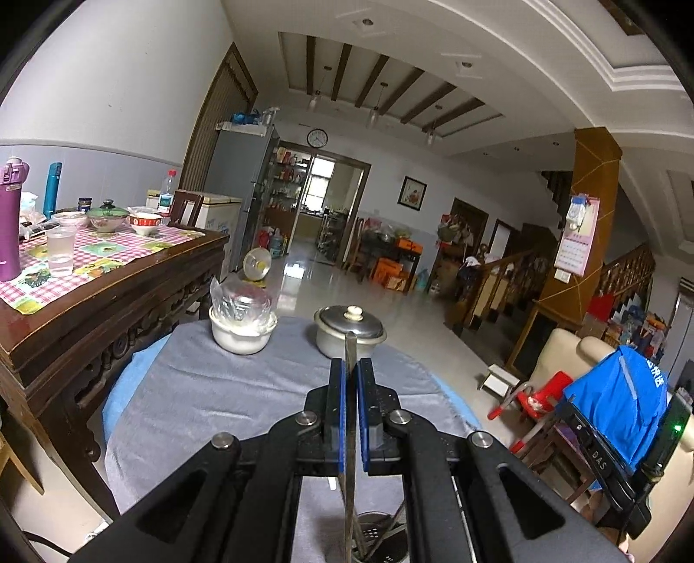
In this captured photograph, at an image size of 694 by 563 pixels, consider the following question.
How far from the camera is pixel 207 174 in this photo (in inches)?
101.57

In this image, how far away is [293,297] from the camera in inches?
111.14

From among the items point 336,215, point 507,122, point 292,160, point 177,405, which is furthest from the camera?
point 336,215

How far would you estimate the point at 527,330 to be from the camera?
203.5 cm

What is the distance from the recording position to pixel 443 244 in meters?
5.077

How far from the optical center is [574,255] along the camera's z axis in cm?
161.9

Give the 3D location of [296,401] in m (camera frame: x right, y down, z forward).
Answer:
(-0.107, 0.223, 0.532)

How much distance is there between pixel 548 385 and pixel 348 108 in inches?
175.82

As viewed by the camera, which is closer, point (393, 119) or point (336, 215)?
point (393, 119)

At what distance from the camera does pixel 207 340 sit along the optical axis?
2.042ft

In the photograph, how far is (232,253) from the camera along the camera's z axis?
2.761m

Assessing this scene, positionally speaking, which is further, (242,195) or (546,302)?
(242,195)

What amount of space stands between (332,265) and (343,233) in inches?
24.91

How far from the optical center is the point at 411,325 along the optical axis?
3.058 metres

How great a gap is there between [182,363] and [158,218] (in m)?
0.487

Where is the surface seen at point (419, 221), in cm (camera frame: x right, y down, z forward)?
(142.4, -148.0, 491.7)

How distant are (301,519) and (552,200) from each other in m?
6.153

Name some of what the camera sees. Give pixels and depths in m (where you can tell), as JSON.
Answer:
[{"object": "flat metal utensil", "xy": [350, 477]}, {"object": "perforated metal holder", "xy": [373, 533]}, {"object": "round desk", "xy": [208, 390], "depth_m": 0.466}]
